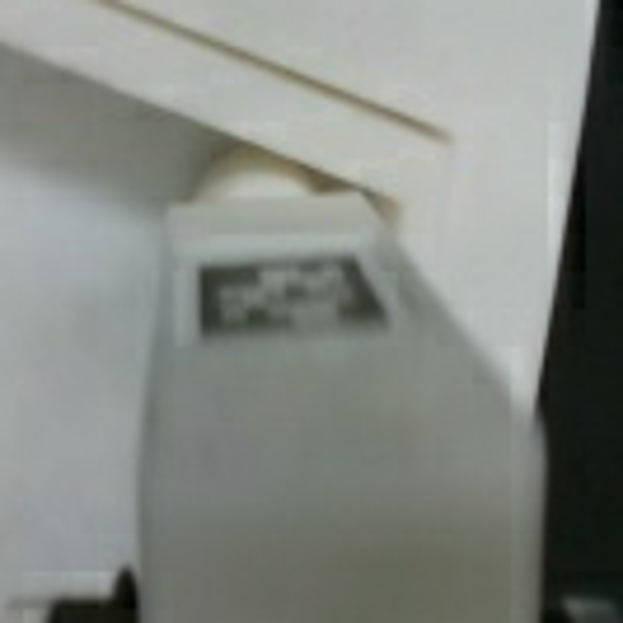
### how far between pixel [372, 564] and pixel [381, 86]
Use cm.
6.4

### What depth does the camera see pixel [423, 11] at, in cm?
11.7

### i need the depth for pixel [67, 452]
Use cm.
14.7

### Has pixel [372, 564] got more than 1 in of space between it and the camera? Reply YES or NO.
YES

